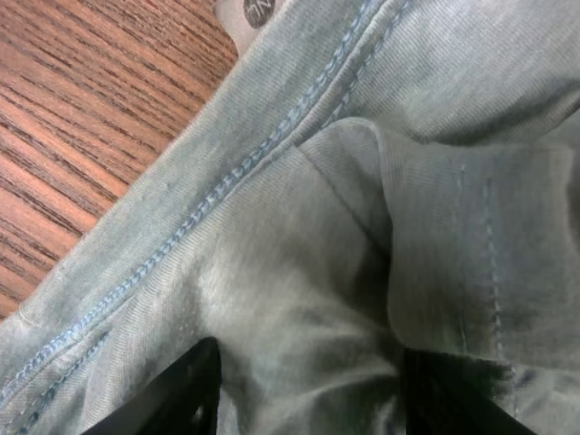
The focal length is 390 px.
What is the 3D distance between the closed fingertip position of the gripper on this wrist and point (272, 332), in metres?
0.017

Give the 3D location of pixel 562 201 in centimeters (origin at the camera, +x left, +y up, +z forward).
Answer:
(-5.3, 0.3, 7.2)

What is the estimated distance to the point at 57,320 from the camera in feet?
0.292

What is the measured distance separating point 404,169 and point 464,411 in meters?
0.042

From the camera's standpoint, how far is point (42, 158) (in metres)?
0.082

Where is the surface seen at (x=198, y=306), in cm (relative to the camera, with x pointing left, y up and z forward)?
(1.9, -1.9, 8.4)

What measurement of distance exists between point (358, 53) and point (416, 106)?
0.049 ft

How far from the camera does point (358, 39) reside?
2.73 inches

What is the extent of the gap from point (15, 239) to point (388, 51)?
0.287 ft

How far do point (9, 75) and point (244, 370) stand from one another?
0.075 meters

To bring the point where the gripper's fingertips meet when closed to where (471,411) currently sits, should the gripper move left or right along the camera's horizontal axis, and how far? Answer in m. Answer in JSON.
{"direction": "right", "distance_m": 0.023}

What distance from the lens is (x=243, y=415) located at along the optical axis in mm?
89

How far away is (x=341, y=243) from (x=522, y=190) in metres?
0.037

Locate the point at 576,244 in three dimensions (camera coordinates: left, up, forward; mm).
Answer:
(-57, -5, 74)

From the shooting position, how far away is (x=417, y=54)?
7.1cm

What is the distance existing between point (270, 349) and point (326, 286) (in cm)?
1.8

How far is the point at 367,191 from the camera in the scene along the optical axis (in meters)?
0.077

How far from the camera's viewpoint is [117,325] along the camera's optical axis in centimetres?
8.7

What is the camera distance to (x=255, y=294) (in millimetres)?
83

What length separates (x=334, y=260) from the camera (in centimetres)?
8.1

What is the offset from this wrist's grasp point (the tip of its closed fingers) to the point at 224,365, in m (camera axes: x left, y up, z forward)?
(0.019, 0.001, -0.007)
